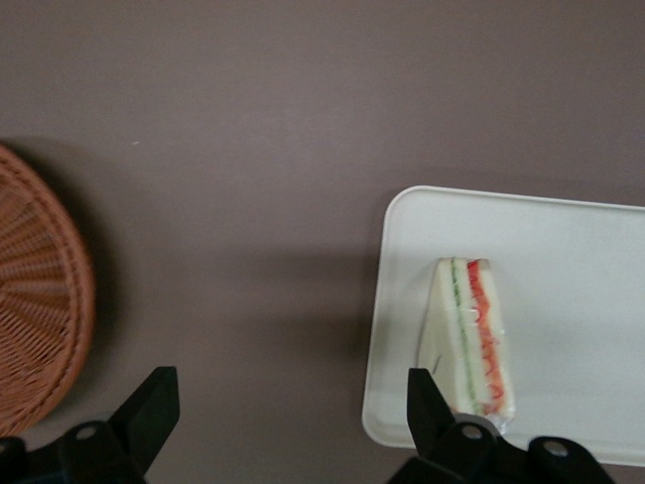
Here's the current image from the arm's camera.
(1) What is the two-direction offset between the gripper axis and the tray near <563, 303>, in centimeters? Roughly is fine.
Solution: right: 25, down: 4
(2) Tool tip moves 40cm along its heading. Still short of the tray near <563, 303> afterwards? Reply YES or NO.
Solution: NO
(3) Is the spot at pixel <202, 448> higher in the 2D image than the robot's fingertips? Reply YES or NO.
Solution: NO
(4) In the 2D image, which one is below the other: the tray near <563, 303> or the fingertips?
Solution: the fingertips
